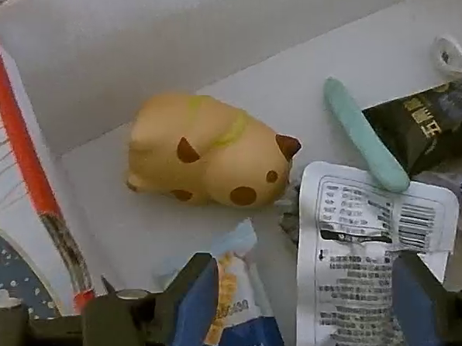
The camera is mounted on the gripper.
To put the white sachet near (367, 271) at the toy dog near (208, 151), which way in the frame must it move? Answer with up or down. -> Up
Would the gripper, opening to 10 centimeters, be too small for the toy dog near (208, 151)? -> No
In the picture, is the white sachet near (367, 271) further left or further right than the toy dog near (208, 151)? -> Right
